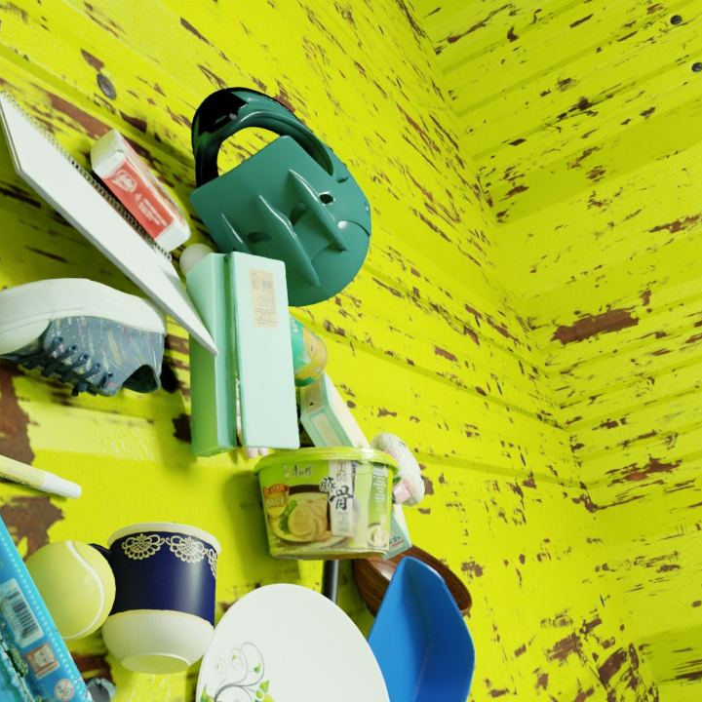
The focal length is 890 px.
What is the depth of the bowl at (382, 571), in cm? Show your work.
Endpoints: (356, 585), (466, 586)
Actual span: about 12.7 cm
Span in pixels = sqrt((466 - 356)^2 + (586 - 585)^2) = 110 px
Depth = focal length * actual span / span in pixels = 890 * 12.7 / 110 = 102.8 cm
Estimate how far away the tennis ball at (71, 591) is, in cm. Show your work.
Endpoints: (50, 543), (94, 631)
Actual span: about 6.6 cm
Span in pixels = sqrt((94 - 50)^2 + (631 - 543)^2) = 98 px
Depth = focal length * actual span / span in pixels = 890 * 6.6 / 98 = 59.9 cm
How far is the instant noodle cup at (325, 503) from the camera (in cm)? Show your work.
Endpoints: (261, 499), (393, 500)
Actual span: about 13.2 cm
Span in pixels = sqrt((393 - 261)^2 + (500 - 499)^2) = 132 px
Depth = focal length * actual span / span in pixels = 890 * 13.2 / 132 = 89.0 cm
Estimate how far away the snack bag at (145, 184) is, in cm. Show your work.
Endpoints: (97, 140), (185, 242)
Actual span: about 13.2 cm
Span in pixels = sqrt((185 - 97)^2 + (242 - 140)^2) = 135 px
Depth = focal length * actual span / span in pixels = 890 * 13.2 / 135 = 87.0 cm
